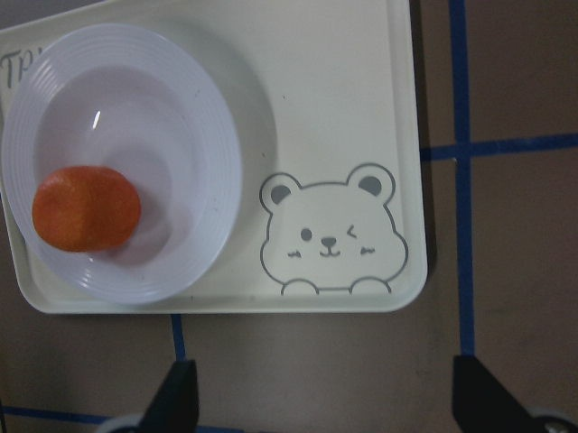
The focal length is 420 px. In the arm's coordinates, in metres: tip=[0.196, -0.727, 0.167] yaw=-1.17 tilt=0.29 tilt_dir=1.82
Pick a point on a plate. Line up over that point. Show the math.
Plate: pixel (113, 96)
Going straight down, the gripper lands at: (370, 276)
Offset right in the picture ≈ -0.204 m
Offset up in the picture ≈ 0.146 m
Picture right, in the arm's axes = (cos(yaw), sin(yaw)) = (cos(-1.17), sin(-1.17)) = (0.390, -0.921)
Picture up, in the arm's axes = (-sin(yaw), cos(yaw)) = (0.921, 0.390)
Move = offset right * picture right + offset up * picture up = -0.204 * (0.390, -0.921) + 0.146 * (0.921, 0.390) = (0.055, 0.245) m
New position = tip + move = (0.196, -0.727) + (0.055, 0.245) = (0.251, -0.482) m
Distance to move = sqrt(0.055^2 + 0.245^2) = 0.251 m
Lined up before moving (within 0.02 m)? 0.251 >= 0.02, so no
